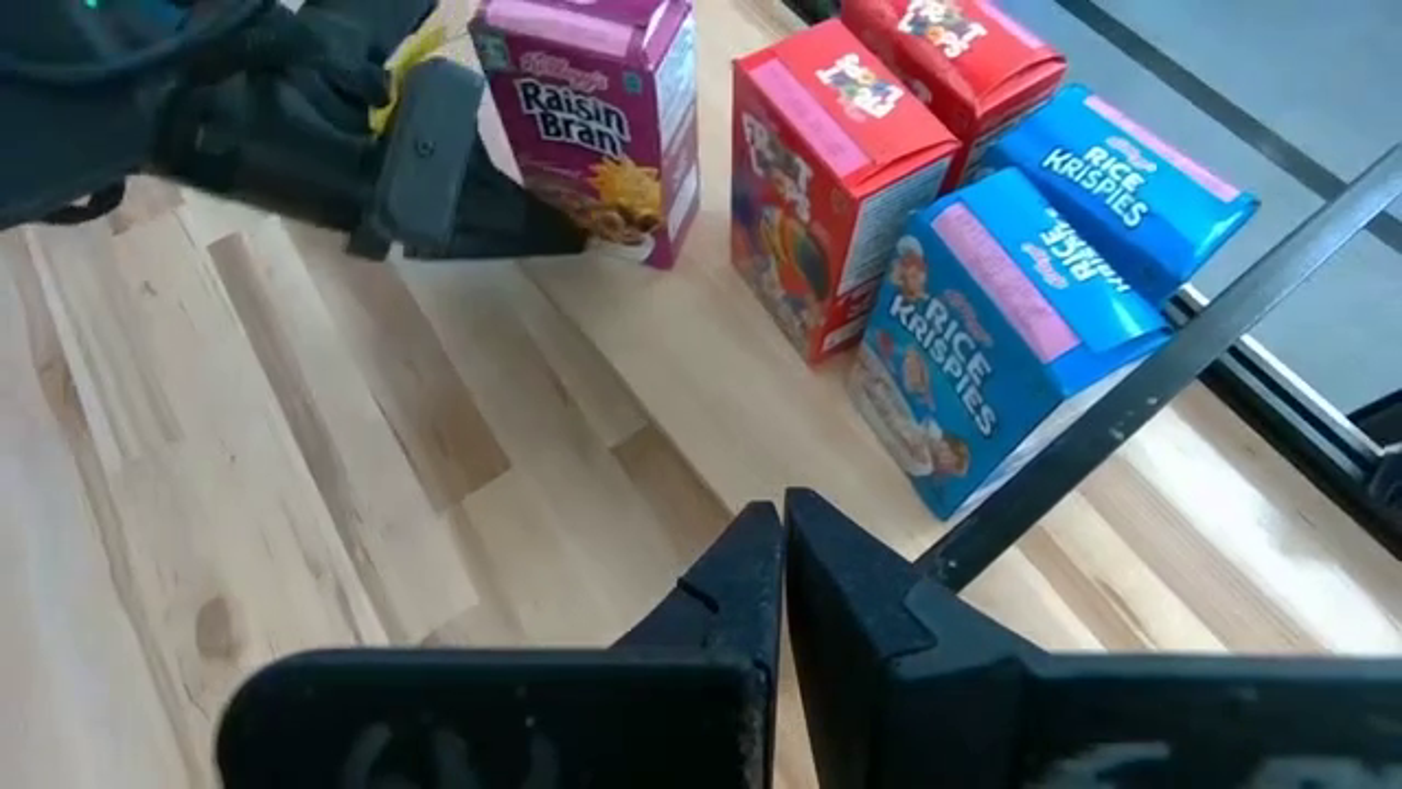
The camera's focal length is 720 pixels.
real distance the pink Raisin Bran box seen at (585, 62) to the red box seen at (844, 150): 9.6 cm
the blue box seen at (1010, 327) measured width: 7.5 cm
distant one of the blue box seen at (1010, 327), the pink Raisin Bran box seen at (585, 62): the pink Raisin Bran box
